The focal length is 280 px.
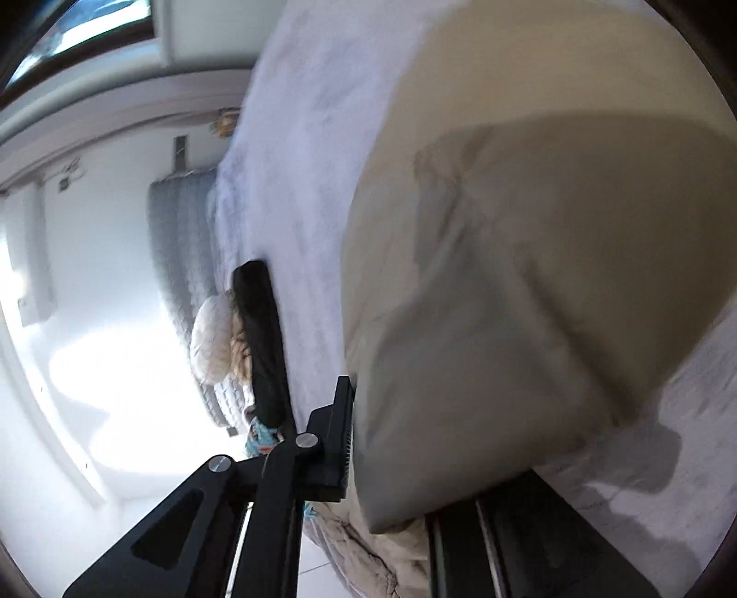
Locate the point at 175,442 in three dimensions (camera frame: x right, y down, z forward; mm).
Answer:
(-1418, 970, 1663)

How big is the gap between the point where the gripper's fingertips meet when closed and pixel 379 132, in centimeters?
15.4

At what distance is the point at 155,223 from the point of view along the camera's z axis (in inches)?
48.93

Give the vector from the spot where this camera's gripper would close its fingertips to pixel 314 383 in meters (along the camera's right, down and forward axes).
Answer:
(-0.076, 0.072, 0.308)

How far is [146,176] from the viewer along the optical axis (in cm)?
119.1

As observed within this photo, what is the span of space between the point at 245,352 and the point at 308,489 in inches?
39.93

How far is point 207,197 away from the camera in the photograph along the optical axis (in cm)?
126.3

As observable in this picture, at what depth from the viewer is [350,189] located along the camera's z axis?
21.1 centimetres

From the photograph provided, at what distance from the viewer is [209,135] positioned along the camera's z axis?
1322 millimetres

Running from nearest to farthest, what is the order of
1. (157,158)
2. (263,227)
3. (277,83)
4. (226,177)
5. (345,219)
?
(345,219), (277,83), (263,227), (226,177), (157,158)

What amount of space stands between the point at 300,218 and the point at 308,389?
289 mm

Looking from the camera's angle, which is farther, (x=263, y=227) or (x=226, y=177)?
(x=226, y=177)

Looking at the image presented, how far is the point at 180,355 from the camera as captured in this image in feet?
5.098

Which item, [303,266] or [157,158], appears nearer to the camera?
[303,266]

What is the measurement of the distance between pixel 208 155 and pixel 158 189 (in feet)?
1.252

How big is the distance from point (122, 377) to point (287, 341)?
1721mm

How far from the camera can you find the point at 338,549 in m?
0.508

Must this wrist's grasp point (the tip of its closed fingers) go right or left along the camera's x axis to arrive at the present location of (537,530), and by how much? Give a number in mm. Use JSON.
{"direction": "right", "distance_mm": 36}

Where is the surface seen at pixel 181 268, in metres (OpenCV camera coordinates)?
(-0.997, -0.253, 1.336)

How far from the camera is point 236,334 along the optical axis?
0.995 meters

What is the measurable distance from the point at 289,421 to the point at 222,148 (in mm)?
1639

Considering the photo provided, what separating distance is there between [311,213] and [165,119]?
60.94 inches

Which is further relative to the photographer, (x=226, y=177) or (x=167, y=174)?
(x=167, y=174)

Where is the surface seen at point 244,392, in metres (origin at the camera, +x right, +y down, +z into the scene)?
(-0.682, 0.454, 1.519)

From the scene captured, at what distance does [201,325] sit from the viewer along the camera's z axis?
41.15 inches

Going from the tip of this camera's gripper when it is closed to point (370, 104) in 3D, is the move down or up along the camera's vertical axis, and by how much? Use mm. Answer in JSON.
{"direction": "up", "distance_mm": 183}

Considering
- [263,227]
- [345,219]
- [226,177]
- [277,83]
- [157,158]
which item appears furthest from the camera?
[157,158]
